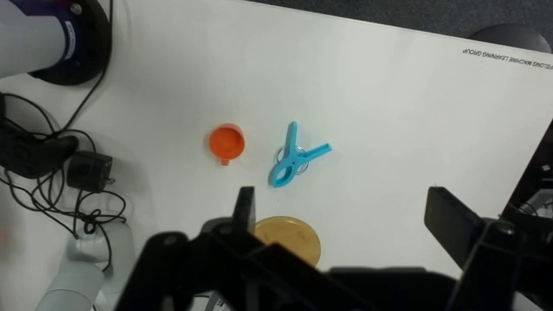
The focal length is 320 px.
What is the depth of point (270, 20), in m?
0.47
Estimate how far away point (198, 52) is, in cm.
48.8
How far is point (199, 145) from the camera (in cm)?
55.0
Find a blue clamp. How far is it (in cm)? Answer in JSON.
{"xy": [294, 159], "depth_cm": 54.3}
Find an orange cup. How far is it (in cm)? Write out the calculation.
Pixel: (227, 144)
Edges: (213, 154), (241, 131)
Span in the image = sqrt((241 - 213)^2 + (154 - 131)^2) = 36 px
Physical span: about 6.1 cm
Depth = focal length * physical span / span in the image = 320 * 6.1 / 36 = 54.2 cm
